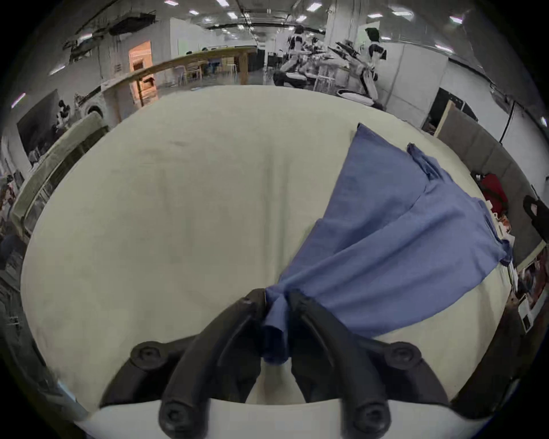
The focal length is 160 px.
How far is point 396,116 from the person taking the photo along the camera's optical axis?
2.02 metres

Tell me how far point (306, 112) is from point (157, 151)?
378mm

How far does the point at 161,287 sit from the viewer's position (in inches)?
4.24

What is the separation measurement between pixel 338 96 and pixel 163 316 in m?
2.77

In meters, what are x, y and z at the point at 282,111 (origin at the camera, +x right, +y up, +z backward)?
(0.020, 0.282, -0.361)

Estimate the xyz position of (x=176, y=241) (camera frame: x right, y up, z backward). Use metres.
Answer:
(-0.092, -0.020, -0.133)

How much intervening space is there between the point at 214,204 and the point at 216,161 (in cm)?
8.0

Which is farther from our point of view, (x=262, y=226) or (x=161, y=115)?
(x=161, y=115)

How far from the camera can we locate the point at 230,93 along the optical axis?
20.12 inches

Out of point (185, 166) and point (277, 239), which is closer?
point (277, 239)

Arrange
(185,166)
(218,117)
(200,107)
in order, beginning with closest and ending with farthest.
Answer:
(185,166), (218,117), (200,107)

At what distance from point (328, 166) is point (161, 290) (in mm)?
245

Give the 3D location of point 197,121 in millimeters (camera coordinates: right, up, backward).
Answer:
(-179, 228, -305)

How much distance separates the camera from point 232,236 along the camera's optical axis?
5.53 inches

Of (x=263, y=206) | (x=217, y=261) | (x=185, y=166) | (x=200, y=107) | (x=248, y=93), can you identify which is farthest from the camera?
(x=248, y=93)

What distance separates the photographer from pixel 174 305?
102mm

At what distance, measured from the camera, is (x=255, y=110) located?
35.7 centimetres

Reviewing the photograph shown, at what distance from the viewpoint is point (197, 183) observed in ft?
0.58

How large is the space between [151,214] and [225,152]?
0.444 feet

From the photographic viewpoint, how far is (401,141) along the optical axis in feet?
1.22

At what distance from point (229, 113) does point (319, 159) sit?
0.897 ft

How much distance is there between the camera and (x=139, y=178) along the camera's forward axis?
7.18 inches
